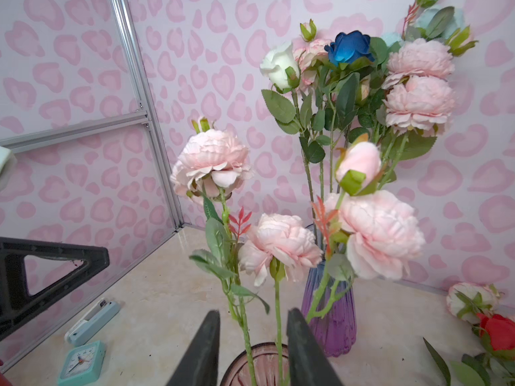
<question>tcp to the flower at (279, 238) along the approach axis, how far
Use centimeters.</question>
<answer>9.1 cm</answer>
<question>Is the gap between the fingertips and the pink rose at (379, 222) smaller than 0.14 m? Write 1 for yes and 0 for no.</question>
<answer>1</answer>
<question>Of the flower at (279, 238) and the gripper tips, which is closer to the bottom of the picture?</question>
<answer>The gripper tips</answer>
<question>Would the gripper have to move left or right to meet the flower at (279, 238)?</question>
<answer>Right</answer>
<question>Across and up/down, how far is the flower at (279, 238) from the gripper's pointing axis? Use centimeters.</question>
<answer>Right 2.5 cm, then down 2.8 cm</answer>
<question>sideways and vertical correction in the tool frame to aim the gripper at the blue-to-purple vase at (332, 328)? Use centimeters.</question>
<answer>Right 14.5 cm, then down 28.6 cm</answer>
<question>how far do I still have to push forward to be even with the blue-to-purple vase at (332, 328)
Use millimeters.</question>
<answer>188 mm</answer>
